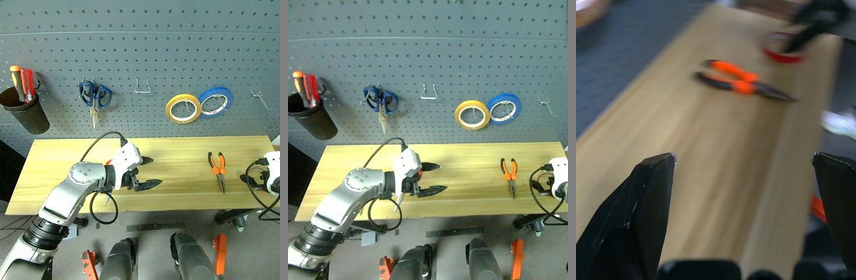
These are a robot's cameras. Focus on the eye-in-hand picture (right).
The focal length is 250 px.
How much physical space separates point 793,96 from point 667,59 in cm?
22.7

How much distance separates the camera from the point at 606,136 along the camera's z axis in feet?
1.128

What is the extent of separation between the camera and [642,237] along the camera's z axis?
68mm

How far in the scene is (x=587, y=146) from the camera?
1.093 feet

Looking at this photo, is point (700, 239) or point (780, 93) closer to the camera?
point (700, 239)

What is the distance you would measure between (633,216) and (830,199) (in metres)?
0.068

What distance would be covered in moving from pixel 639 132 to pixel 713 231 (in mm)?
172

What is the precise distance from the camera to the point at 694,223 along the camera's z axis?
278mm

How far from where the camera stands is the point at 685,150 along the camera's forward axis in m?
0.335

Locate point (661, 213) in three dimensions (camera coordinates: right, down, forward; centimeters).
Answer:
(-1.8, 2.5, 8.4)

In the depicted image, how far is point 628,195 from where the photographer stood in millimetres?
70

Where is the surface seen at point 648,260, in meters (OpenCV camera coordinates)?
(-0.019, 0.035, 0.071)

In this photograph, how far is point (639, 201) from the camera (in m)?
0.068

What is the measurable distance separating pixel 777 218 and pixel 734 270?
0.237 metres

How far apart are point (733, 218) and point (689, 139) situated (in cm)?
12.6

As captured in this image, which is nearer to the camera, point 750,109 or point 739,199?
point 739,199

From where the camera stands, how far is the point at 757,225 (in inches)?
10.69

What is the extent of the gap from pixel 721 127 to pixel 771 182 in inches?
4.19

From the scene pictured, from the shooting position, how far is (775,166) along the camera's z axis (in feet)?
1.042

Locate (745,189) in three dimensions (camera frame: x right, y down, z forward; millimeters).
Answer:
(36, 61, 303)
